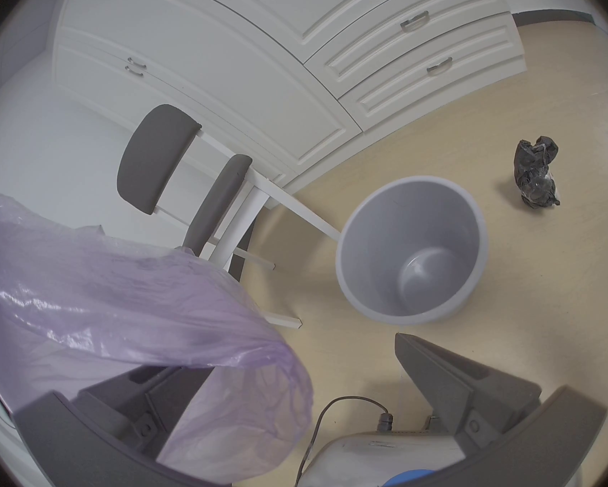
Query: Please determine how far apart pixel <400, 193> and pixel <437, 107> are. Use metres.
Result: ~0.639 meters
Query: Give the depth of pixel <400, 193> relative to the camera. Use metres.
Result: ~0.296 meters
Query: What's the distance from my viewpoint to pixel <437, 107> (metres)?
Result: ~0.542 meters
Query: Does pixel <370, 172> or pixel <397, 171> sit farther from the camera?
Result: pixel <370, 172>
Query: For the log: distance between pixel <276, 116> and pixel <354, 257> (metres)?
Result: ~0.691 meters
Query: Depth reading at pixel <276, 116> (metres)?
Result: ~0.687 meters
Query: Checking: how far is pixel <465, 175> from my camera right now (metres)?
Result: ~0.401 meters
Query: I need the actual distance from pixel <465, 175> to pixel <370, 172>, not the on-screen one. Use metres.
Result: ~0.365 meters
